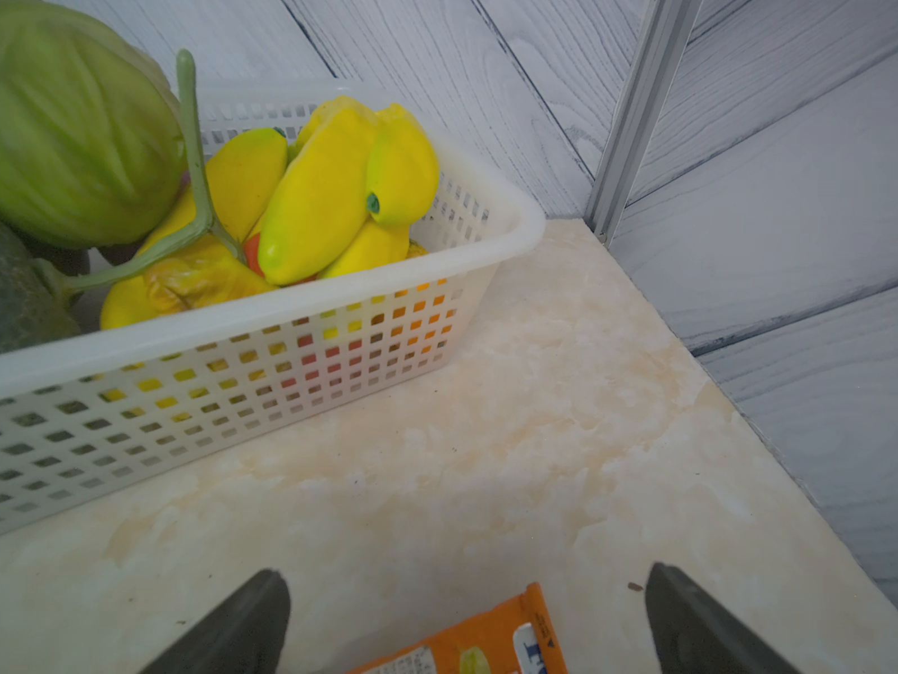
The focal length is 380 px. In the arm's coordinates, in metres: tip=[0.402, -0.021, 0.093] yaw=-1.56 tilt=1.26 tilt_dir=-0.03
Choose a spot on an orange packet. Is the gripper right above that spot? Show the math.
Orange packet: at (479, 642)
Spot straight below the gripper: (454, 629)
Offset right in the picture ≈ 0.009 m
Offset up in the picture ≈ -0.003 m
Picture right, in the arm's axes = (cos(yaw), sin(yaw)) = (cos(-1.56), sin(-1.56)) = (0.011, -1.000)
Picture up, in the arm's axes = (-sin(yaw), cos(yaw)) = (1.000, 0.011)
Move = offset right × picture right + offset up × picture up = 0.009 × (0.011, -1.000) + (-0.003) × (1.000, 0.011) = (-0.003, -0.009) m
Target = tip + move = (0.402, -0.021) + (-0.003, -0.009) = (0.399, -0.030) m
Distance to move = √((-0.003)² + (-0.009)²) = 0.009 m
Lined up (within 0.02 m)? 0.009 < 0.02, so yes
